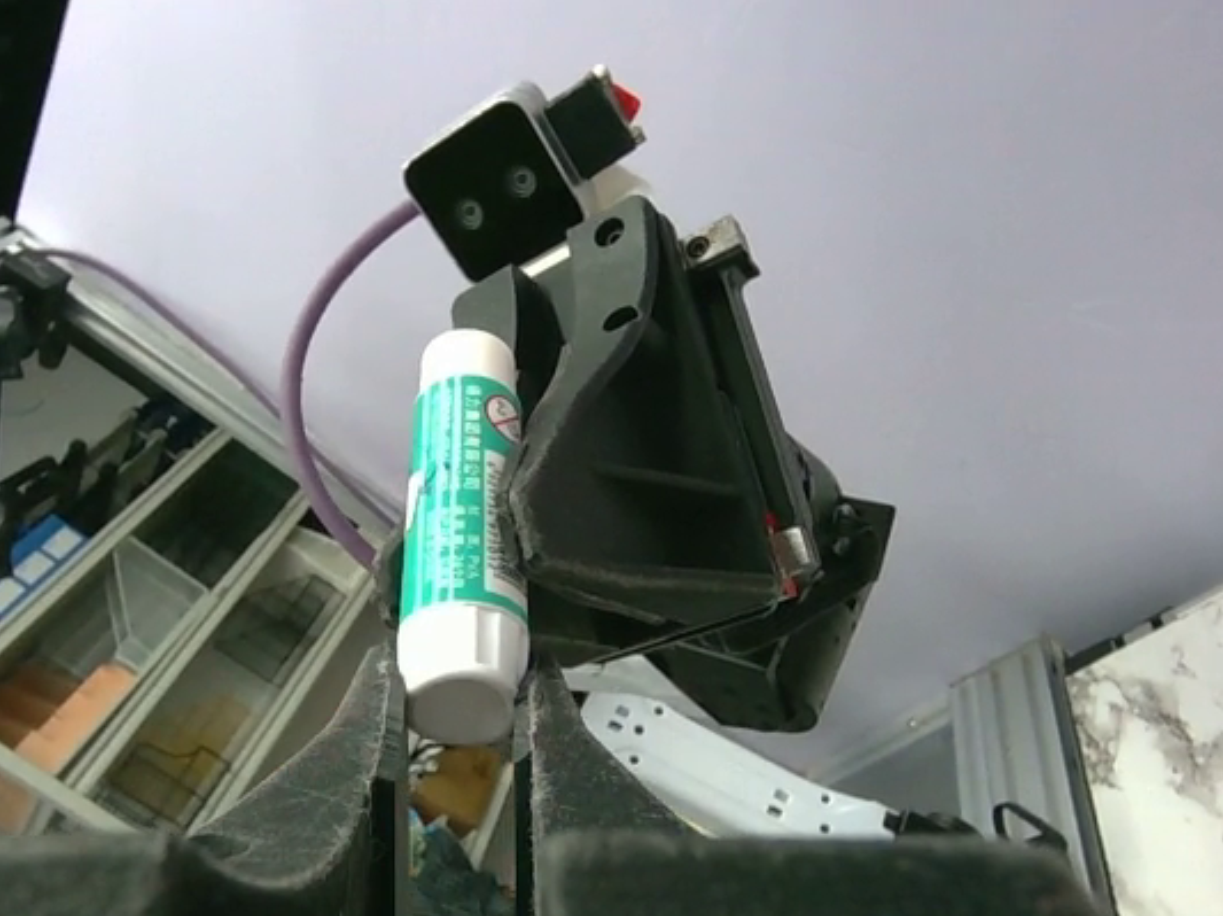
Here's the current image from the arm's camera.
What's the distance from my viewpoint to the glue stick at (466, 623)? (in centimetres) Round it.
12
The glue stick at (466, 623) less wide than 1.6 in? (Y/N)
Y
